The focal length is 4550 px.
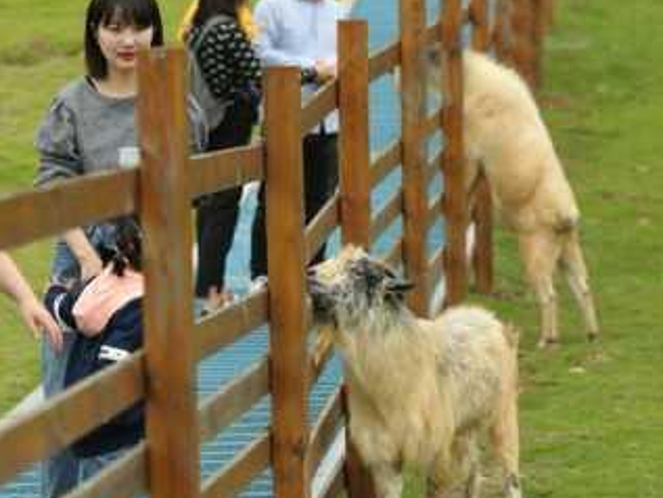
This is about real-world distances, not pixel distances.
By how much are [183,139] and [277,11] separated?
10435 millimetres

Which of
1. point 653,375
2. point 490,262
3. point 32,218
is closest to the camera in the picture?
point 32,218

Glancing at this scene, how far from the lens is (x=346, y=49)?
49.6 feet

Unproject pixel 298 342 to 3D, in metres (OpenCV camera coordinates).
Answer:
(-0.09, 0.25, 12.20)

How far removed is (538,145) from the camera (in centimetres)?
2347

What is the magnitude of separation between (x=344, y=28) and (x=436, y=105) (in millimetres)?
9762

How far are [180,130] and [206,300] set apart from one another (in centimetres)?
1016

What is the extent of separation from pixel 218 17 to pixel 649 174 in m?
15.5

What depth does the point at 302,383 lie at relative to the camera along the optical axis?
1226cm

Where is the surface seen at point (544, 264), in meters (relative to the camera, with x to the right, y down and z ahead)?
(1.10, 0.08, 23.56)

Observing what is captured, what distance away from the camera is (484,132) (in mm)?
23468

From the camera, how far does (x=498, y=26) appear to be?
98.0ft

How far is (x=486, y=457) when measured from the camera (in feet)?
56.9

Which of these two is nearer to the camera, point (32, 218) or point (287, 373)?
point (32, 218)

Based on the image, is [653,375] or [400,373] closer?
[400,373]

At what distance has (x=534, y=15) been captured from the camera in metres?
37.4

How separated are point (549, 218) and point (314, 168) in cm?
434

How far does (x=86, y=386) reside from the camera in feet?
28.0

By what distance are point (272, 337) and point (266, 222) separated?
45 cm

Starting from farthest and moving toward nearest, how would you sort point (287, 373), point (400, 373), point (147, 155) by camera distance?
point (400, 373)
point (287, 373)
point (147, 155)

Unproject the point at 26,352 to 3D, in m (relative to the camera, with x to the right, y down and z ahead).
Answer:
(-1.41, 0.48, 20.96)

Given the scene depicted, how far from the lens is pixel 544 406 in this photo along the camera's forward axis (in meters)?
20.1

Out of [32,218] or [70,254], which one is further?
[70,254]
